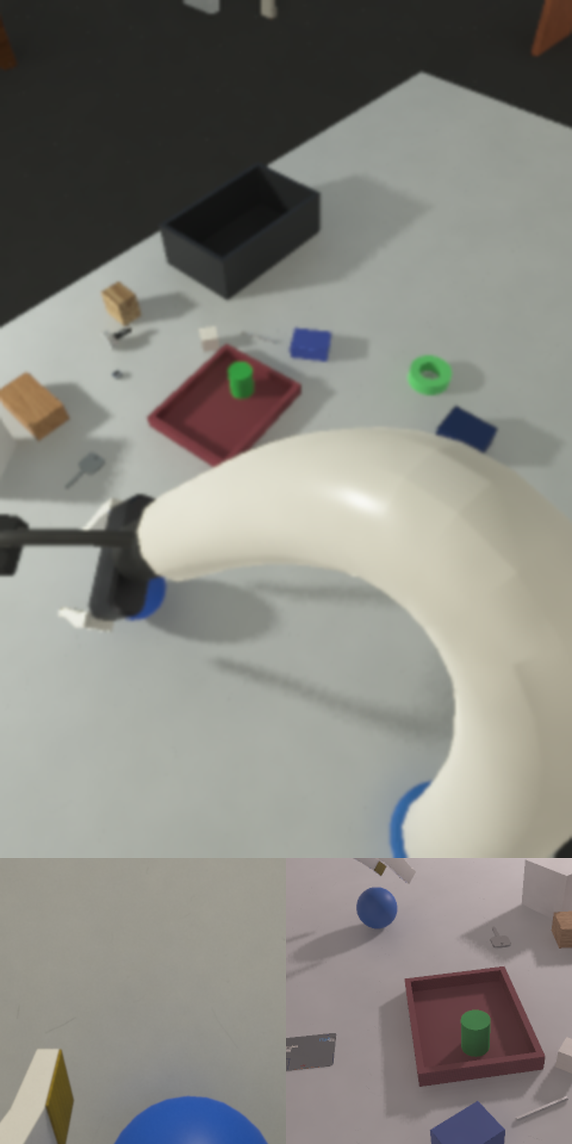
dist the spot at pixel [64, 880] to the spot at pixel [158, 1063] (inches) = 3.6
camera range to the spot at pixel [64, 880] (inches) = 7.4
the spot at pixel [140, 1055] distance from viewpoint (inches) = 7.5
